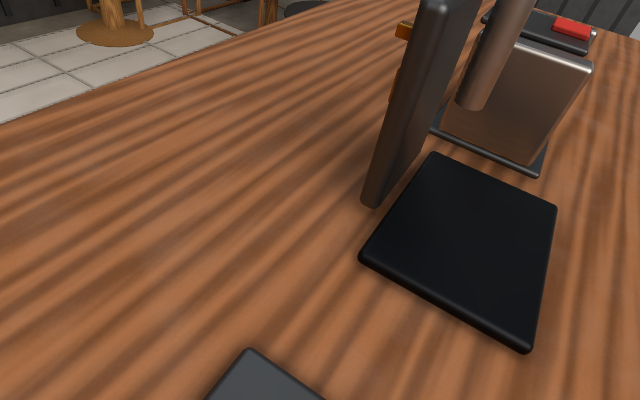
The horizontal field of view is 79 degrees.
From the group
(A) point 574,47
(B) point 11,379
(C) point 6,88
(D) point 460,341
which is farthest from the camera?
(C) point 6,88

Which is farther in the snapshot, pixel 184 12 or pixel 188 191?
pixel 184 12

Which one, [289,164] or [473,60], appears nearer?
[473,60]

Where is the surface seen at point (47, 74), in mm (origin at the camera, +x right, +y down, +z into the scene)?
(-1242, -572, 1771)

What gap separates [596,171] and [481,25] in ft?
1.404

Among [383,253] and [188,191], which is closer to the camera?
[383,253]

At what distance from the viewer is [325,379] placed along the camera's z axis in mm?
209

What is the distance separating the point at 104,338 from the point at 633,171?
20.14 inches

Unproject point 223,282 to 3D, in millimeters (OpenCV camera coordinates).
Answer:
(-60, 51, 242)

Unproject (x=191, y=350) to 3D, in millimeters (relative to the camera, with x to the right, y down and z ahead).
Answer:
(-69, 81, 209)

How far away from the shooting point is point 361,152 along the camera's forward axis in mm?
366

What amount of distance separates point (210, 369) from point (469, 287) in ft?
0.545

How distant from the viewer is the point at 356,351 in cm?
22.3

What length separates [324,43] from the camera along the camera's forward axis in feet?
1.777

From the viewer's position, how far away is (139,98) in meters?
0.373

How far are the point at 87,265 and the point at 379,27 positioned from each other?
0.555 meters

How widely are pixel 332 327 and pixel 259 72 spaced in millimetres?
322

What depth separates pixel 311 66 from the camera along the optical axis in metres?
0.482

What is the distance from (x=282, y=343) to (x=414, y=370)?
76 millimetres

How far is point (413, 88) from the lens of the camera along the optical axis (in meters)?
0.222

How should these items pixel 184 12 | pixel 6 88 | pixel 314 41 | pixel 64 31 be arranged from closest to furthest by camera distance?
1. pixel 314 41
2. pixel 6 88
3. pixel 64 31
4. pixel 184 12

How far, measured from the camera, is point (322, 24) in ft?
1.949

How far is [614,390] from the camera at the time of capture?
23.0cm
